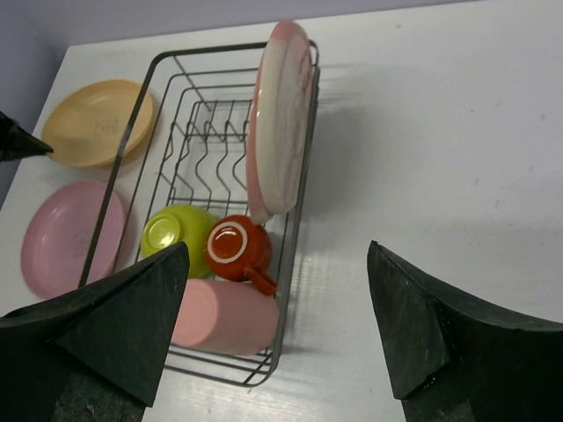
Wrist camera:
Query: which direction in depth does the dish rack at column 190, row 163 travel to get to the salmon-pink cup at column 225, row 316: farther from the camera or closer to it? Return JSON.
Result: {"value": "closer"}
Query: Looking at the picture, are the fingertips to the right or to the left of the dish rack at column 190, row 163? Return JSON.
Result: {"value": "right"}
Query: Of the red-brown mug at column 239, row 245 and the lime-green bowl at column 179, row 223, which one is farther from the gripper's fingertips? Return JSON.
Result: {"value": "lime-green bowl"}
